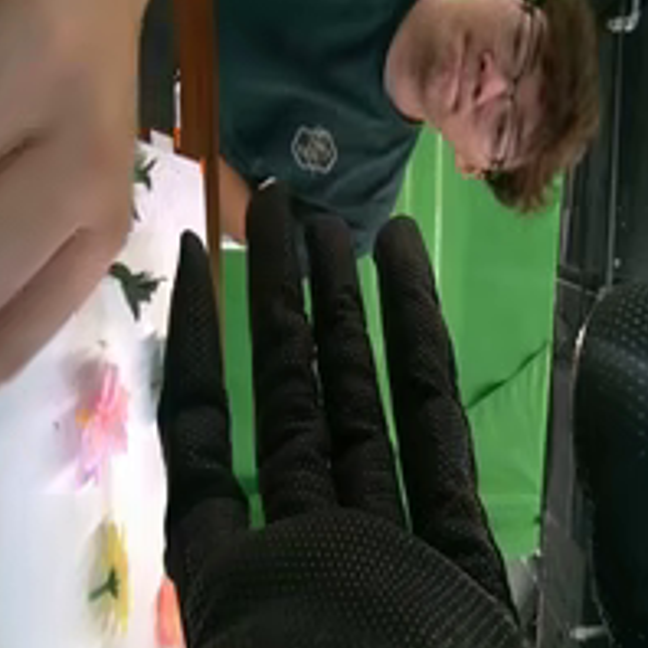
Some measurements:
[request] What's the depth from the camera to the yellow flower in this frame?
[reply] 26.4 cm
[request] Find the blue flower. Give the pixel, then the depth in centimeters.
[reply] not in frame
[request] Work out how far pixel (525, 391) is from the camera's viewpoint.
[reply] 141.1 cm
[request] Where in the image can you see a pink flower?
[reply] (103, 414)
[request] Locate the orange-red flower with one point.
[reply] (168, 616)
